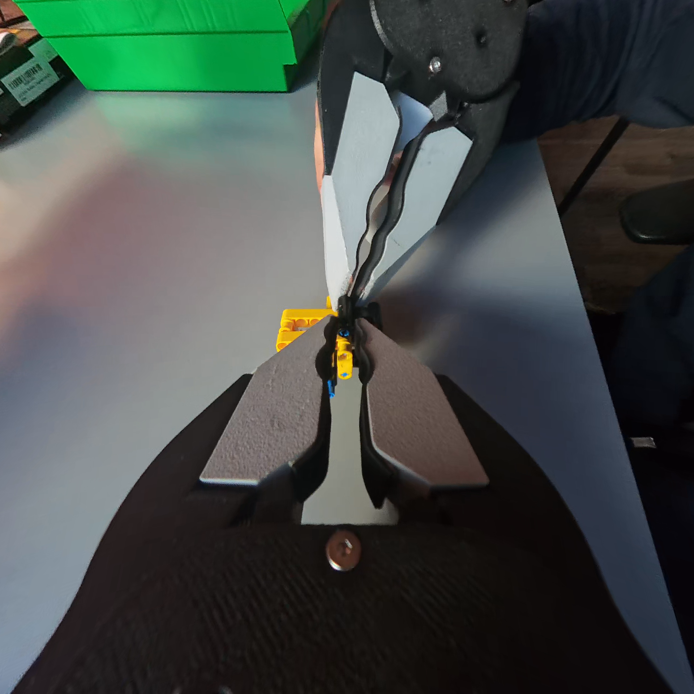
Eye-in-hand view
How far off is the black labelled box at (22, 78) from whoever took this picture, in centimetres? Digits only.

33.6

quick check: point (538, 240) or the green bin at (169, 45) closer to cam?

point (538, 240)

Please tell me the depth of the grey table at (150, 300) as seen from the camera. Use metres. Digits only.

0.222

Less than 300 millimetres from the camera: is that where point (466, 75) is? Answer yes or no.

yes

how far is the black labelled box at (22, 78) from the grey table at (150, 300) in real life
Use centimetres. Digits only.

37.1

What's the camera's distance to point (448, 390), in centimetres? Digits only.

8.9

